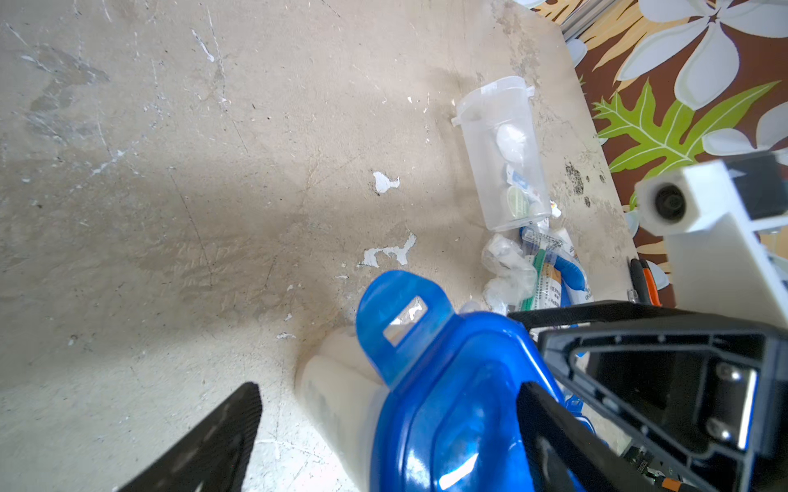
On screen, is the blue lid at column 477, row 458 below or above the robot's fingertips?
below
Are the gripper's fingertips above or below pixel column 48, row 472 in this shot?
above
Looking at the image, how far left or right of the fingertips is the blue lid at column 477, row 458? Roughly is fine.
3 centimetres to the right
